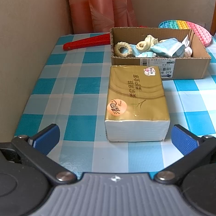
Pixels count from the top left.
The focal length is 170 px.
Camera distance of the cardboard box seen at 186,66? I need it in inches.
13.7
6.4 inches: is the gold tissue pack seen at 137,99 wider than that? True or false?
false
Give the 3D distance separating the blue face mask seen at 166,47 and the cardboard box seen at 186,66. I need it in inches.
2.4
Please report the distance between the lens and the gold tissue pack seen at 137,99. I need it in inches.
10.1
